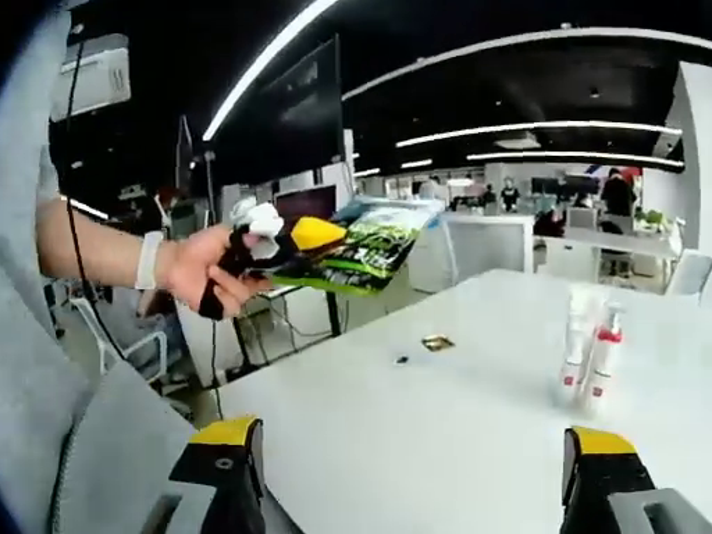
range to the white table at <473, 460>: 27.8 centimeters
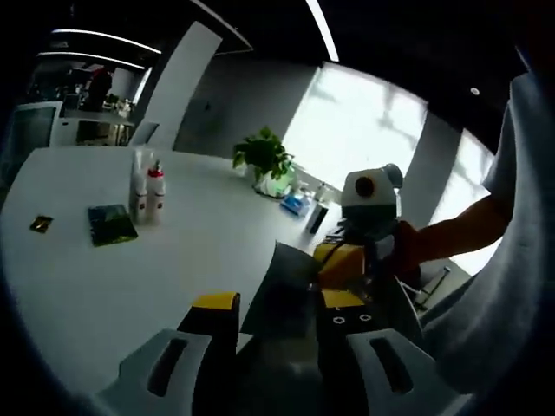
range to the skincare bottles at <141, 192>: 33.4 centimeters
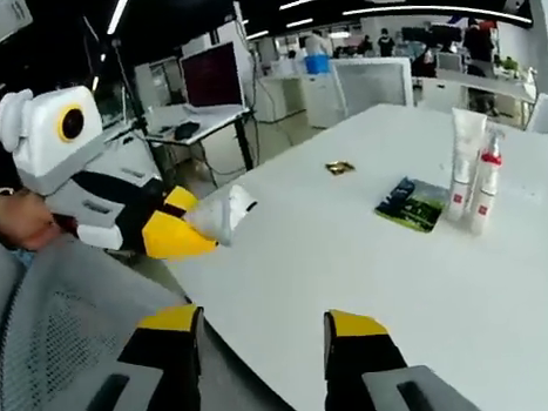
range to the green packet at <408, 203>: 41.6 centimeters
